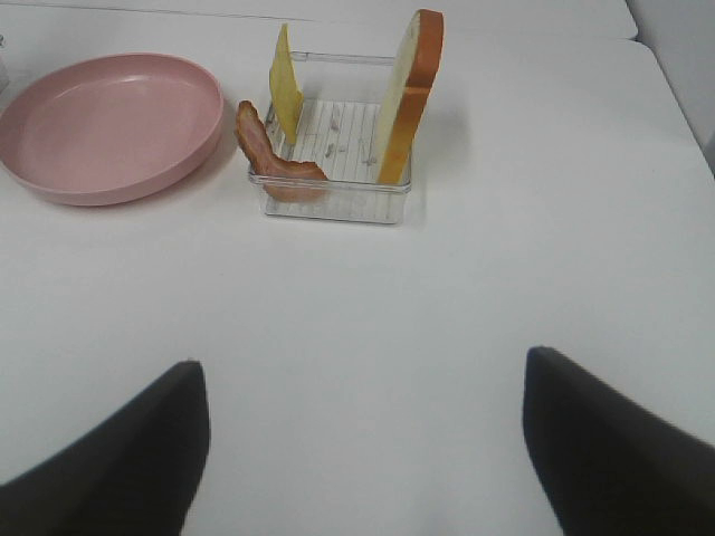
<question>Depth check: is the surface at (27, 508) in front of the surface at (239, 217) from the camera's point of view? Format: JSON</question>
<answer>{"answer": true}</answer>
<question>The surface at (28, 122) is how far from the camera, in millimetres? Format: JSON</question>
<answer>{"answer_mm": 533}</answer>
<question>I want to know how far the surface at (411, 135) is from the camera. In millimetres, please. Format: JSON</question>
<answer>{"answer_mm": 448}</answer>
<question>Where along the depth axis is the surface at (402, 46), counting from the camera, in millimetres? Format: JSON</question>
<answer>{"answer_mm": 475}</answer>
